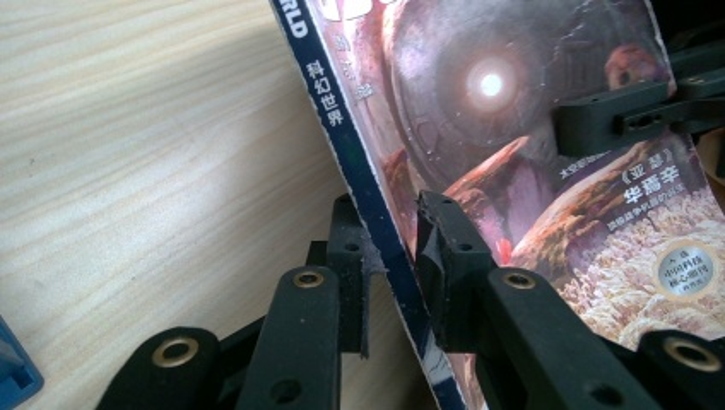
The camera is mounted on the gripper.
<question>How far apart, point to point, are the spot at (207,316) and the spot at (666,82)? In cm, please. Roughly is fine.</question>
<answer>Roughly 21 cm in a straight line.</answer>
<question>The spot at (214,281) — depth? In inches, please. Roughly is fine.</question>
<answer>Somewhere near 6 in.</answer>
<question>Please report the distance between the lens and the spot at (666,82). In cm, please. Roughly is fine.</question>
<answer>Roughly 15 cm from the viewpoint.</answer>
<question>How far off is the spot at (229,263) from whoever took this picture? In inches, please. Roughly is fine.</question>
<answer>Somewhere near 7 in.</answer>
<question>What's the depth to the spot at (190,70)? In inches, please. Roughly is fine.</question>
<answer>I'd estimate 8 in.</answer>
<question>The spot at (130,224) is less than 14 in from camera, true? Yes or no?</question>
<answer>yes</answer>
